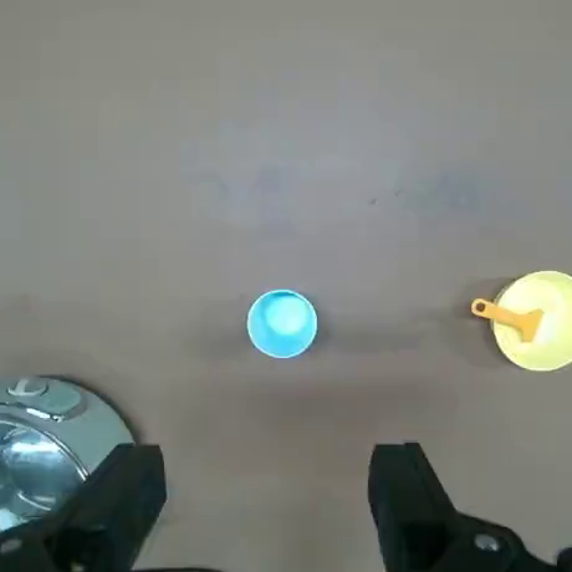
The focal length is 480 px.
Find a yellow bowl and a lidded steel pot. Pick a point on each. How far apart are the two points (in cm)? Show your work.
Yellow bowl: pixel (566, 337), depth ≈ 58.6 cm
Lidded steel pot: pixel (1, 460), depth ≈ 57.1 cm
Offset across the image ≈ 69.9 cm
Depth offset = 58.6 − 57.1 = 1.5 cm
Distance = √(offset across the image² + depth offset²) = √(69.9² + 1.5²) = 69.9 cm
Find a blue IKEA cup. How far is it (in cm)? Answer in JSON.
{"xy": [280, 323], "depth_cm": 60.3}
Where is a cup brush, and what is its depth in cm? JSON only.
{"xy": [507, 313], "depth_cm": 56.2}
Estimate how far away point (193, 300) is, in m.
0.610
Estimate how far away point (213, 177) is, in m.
0.589
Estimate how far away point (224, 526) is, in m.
0.653
